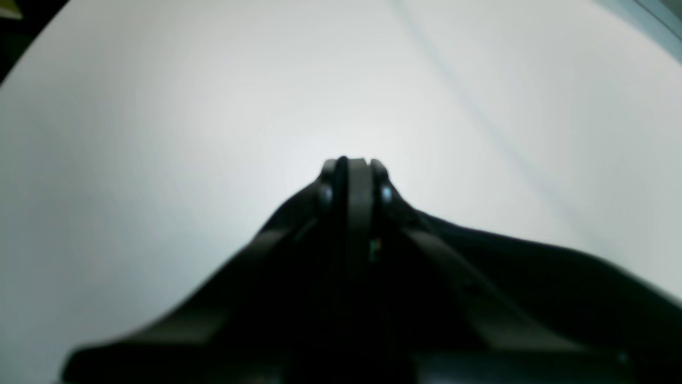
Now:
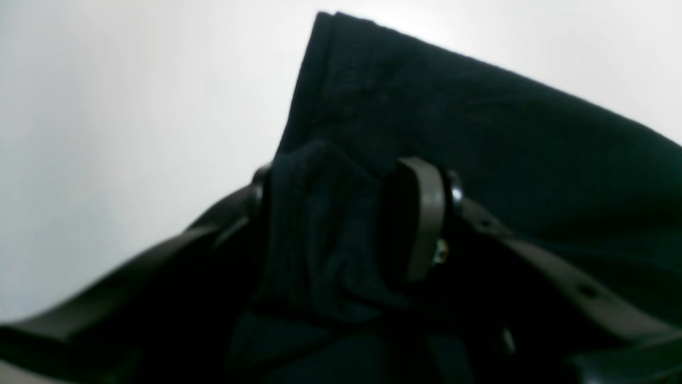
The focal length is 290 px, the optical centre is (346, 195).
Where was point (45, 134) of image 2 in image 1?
out of view
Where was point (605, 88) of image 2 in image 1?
out of view
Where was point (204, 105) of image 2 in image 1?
out of view
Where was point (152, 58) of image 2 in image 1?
out of view
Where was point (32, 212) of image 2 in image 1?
out of view
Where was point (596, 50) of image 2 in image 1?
out of view
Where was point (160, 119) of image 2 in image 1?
out of view
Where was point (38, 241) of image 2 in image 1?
out of view
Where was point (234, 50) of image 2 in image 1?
out of view
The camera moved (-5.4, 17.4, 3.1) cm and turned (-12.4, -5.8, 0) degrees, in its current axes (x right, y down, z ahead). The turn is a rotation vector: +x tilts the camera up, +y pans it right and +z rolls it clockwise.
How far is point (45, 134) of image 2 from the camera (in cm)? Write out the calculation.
In image 1: out of view, so can't triangulate
Estimated depth ≈ 13.6 cm
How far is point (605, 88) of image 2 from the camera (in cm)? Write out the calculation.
In image 1: out of view, so can't triangulate
Estimated depth ≈ 15.0 cm
